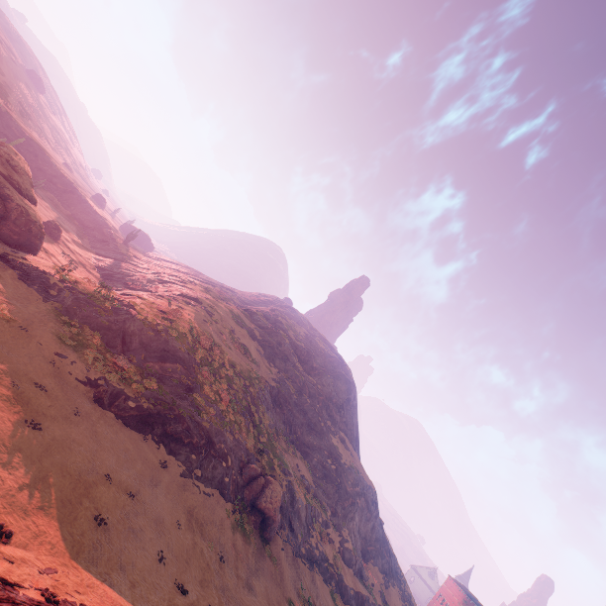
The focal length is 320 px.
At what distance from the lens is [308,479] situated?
3944 centimetres

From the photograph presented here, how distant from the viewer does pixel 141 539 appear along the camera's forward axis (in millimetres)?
14473

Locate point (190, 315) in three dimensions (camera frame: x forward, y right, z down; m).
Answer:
(35.81, -12.71, 1.40)

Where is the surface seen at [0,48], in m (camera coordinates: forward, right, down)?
(65.51, -63.25, -53.25)

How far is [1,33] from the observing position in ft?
237

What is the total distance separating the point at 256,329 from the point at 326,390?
17344 millimetres

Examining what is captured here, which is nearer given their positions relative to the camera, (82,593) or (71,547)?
(82,593)

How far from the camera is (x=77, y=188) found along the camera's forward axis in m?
62.0

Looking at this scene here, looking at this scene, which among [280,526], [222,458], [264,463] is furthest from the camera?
[264,463]

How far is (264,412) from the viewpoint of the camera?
38.2m

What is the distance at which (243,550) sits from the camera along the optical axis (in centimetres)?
2201

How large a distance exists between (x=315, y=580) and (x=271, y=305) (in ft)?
177

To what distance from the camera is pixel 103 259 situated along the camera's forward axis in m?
49.1

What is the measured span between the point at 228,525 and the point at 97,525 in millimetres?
11766

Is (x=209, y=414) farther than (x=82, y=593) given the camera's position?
Yes

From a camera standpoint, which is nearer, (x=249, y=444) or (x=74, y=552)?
(x=74, y=552)

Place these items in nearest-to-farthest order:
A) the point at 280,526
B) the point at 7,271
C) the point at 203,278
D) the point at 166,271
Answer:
the point at 7,271, the point at 280,526, the point at 166,271, the point at 203,278

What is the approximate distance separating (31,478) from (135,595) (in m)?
5.69

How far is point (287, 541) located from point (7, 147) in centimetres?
4110

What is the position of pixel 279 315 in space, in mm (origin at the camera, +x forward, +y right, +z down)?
(68124, -5056, 2662)

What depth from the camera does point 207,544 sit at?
746 inches

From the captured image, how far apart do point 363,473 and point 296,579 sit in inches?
1128

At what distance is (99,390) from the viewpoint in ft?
64.3
